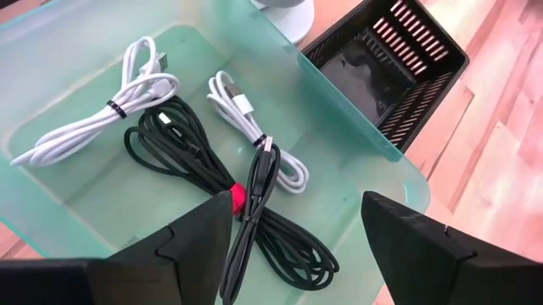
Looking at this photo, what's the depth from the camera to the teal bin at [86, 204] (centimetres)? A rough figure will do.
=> Roughly 19 centimetres
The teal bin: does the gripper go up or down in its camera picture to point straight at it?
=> Down
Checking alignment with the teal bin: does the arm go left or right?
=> Left
